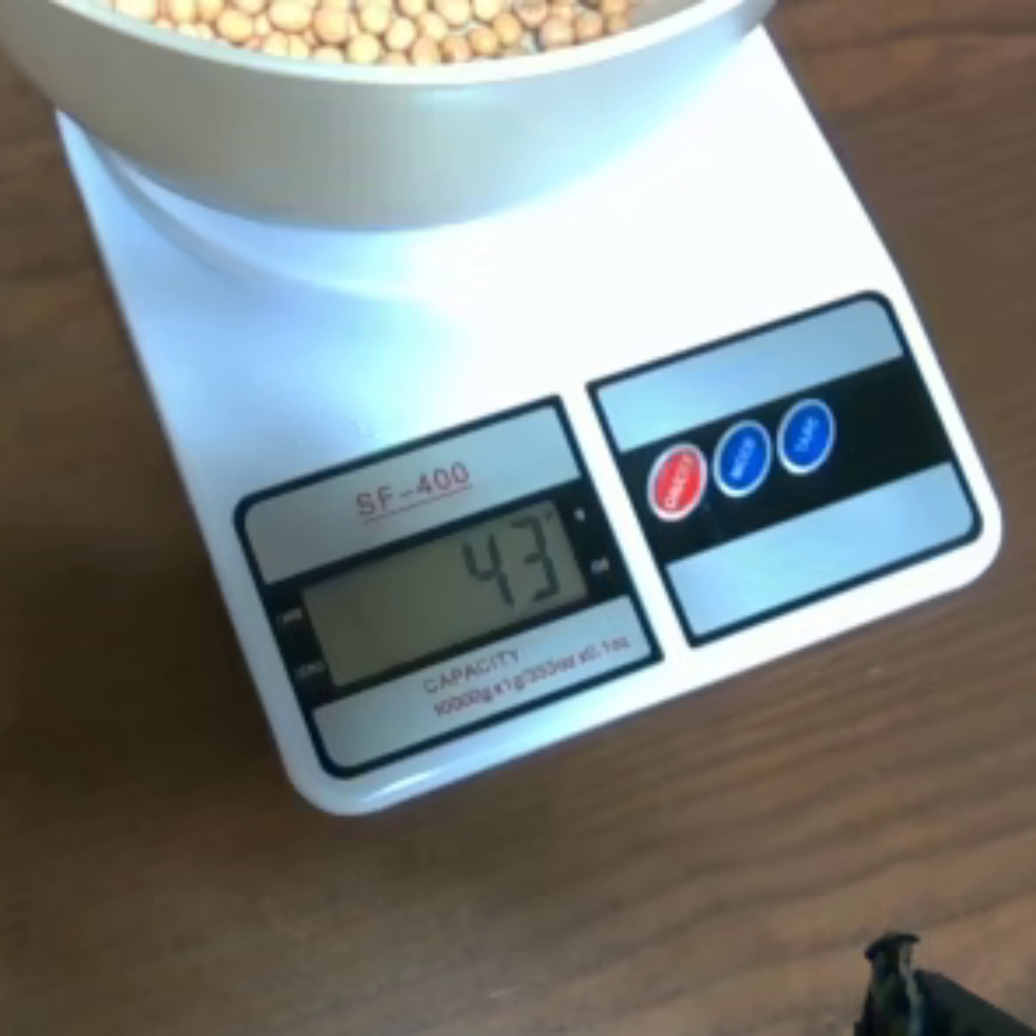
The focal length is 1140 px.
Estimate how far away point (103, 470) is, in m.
0.235
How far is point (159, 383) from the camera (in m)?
0.217
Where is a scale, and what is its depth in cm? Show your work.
Position in the image: (575, 456)
Edge pixels: (185, 480), (876, 231)
Size in pixels = √((876 − 185)² + (480 − 231)²) = 734 px
Actual size ≈ 15.1 cm
Distance = focal length × actual size / size in pixels = 1140 × 15.1 / 734 = 23.5 cm
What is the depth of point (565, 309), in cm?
22.5
